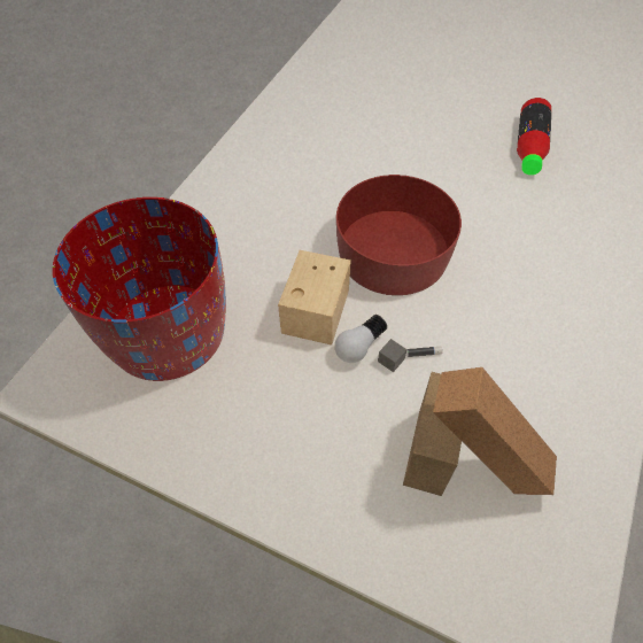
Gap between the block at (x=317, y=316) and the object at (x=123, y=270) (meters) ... 0.064
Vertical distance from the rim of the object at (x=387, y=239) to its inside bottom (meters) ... 0.065
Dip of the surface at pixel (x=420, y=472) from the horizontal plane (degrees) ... 90
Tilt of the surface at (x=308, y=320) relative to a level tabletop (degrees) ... 90
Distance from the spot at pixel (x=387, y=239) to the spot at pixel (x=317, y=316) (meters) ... 0.206
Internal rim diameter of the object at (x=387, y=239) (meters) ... 0.164
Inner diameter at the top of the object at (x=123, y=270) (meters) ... 0.174
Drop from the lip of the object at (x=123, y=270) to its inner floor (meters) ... 0.150
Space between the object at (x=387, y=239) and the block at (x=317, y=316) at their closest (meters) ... 0.012
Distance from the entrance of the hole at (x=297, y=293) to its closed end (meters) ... 0.006
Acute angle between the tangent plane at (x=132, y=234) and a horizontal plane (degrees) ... 87
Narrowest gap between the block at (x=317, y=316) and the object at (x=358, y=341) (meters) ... 0.007
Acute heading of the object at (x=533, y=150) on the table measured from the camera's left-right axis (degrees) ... 76
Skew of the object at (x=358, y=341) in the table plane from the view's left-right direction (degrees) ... 43
